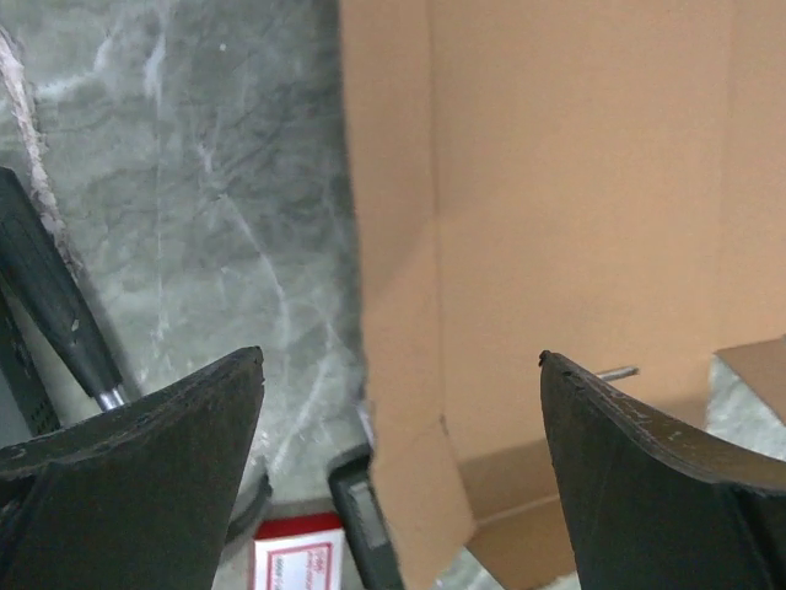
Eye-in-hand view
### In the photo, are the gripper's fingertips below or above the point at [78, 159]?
below

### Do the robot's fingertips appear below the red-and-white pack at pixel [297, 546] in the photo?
no

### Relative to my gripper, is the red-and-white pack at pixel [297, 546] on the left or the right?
left

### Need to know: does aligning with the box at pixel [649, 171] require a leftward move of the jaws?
no

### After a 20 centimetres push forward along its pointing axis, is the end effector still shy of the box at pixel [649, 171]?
no

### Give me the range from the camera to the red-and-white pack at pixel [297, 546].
22.3 centimetres

